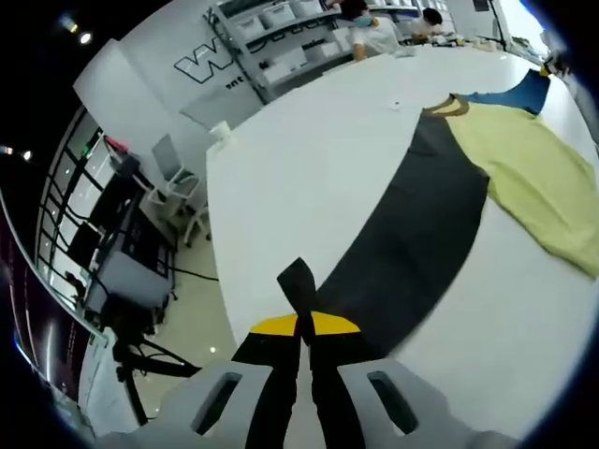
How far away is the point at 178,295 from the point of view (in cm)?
144.4

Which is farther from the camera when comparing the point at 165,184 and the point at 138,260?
the point at 165,184

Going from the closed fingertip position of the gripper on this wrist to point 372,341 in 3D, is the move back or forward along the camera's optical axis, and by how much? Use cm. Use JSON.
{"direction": "forward", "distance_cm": 2.0}

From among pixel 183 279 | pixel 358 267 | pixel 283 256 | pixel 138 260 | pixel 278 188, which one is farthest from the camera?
pixel 183 279

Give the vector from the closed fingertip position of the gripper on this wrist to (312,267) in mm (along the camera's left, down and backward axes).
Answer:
(-12, -1, -95)

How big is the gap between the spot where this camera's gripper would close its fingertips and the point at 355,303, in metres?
0.074

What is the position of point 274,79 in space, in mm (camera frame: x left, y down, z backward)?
(279, -1397, -1551)

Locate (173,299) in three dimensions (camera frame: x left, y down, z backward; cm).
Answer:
(118.8, 69.6, -144.1)

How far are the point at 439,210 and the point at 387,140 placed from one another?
6.46 inches

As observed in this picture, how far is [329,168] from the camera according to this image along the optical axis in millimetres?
306

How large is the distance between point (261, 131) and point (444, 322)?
2.068 ft

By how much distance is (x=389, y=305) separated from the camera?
0.512 ft

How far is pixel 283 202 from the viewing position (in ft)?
1.010

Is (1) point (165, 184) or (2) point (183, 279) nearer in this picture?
(2) point (183, 279)

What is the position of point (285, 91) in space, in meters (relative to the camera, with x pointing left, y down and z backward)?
(0.213, -1.610, -2.024)

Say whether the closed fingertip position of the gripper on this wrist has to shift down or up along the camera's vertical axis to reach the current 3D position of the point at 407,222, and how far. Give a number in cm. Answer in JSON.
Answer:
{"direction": "up", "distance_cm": 5.2}

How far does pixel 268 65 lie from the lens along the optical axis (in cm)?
182.6

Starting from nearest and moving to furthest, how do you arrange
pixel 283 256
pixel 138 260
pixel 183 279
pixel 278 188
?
pixel 283 256 → pixel 278 188 → pixel 138 260 → pixel 183 279

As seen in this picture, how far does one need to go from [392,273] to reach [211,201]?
1.348 ft

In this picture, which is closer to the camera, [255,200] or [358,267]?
[358,267]

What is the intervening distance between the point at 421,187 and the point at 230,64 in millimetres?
2518

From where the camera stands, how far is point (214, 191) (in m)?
0.454

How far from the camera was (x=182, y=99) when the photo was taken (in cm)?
162.7

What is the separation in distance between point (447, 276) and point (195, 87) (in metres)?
2.580

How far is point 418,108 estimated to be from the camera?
1.019 ft

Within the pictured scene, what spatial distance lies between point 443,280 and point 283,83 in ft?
8.216

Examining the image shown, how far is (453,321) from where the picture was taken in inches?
4.74
